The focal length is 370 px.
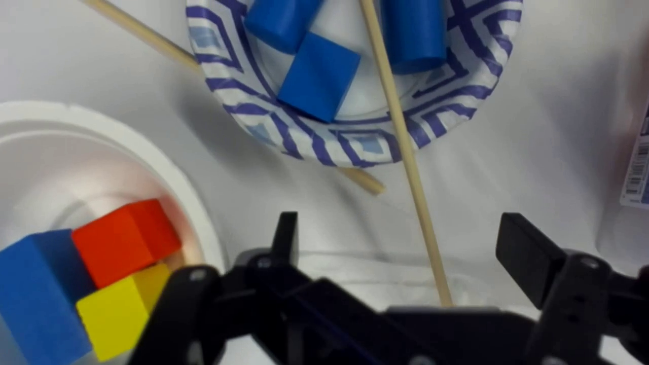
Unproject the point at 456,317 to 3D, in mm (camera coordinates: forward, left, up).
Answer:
(94, -33, -34)

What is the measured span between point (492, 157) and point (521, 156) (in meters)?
0.016

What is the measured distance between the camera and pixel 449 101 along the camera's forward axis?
6.67 inches

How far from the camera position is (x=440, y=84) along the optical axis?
184mm

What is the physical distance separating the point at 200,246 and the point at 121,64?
12.4 centimetres

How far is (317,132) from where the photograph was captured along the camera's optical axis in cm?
17.8

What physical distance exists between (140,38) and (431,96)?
0.158 m

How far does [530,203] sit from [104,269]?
0.704ft

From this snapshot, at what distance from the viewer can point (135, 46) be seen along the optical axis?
20.3 cm

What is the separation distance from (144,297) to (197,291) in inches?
3.27

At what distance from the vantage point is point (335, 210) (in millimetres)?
203

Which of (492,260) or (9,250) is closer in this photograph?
(9,250)

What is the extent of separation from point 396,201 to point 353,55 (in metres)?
0.079

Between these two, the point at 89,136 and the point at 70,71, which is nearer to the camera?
the point at 89,136

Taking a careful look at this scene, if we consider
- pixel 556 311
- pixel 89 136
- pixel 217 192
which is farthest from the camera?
pixel 217 192

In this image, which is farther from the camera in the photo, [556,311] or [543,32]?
[543,32]

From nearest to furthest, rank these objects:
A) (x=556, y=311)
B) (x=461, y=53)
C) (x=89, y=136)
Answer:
1. (x=556, y=311)
2. (x=89, y=136)
3. (x=461, y=53)

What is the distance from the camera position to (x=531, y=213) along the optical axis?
202mm

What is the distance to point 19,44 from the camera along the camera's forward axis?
20.4 centimetres

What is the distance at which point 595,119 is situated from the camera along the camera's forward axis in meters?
0.200

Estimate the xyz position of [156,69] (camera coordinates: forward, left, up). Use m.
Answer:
(0.203, 0.093, 0.062)

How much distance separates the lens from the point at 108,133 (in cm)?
14.2

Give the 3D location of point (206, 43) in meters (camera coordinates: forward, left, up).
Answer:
(0.167, 0.054, 0.063)
